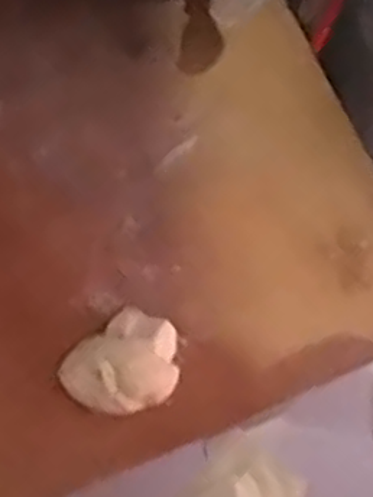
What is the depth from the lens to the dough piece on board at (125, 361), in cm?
83.2
